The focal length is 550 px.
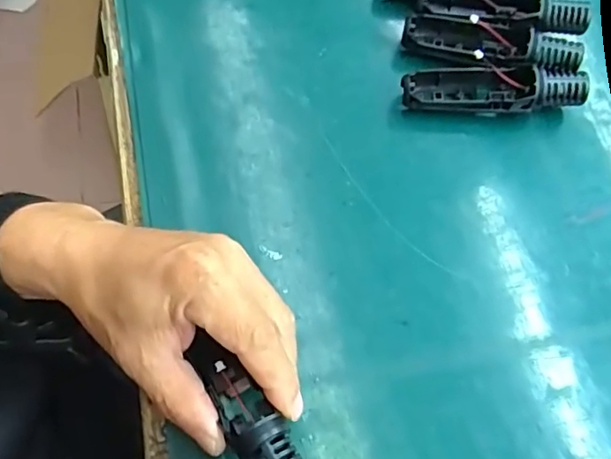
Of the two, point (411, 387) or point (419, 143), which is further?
point (419, 143)

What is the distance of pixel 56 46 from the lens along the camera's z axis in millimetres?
1443

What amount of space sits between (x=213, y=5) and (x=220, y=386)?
277 millimetres

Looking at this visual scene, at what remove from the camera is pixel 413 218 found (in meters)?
0.355

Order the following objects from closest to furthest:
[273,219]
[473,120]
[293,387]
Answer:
[293,387] → [273,219] → [473,120]

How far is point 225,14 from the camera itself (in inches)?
15.87

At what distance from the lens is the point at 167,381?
0.263m

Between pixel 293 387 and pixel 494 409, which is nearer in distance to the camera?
pixel 293 387

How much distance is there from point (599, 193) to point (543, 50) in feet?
0.343

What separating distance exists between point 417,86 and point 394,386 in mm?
205

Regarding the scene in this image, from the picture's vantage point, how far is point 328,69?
15.81 inches

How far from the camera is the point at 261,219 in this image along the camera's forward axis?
1.148ft

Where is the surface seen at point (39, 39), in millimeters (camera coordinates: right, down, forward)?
(-687, -491, 1411)

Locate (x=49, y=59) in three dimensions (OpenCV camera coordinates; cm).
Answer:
(-66.7, -44.2, 142.1)

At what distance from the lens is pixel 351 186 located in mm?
365

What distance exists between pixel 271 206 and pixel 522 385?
185 mm

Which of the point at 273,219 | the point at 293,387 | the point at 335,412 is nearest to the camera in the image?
the point at 293,387

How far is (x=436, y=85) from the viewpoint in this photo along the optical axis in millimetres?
384

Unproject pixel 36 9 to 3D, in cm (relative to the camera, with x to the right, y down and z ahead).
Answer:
(-70.0, -57.3, 142.2)

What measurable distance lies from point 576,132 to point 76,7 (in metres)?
1.429

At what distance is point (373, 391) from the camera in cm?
31.4

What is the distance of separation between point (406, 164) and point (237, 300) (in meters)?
0.174

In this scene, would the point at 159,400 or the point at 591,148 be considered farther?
the point at 591,148
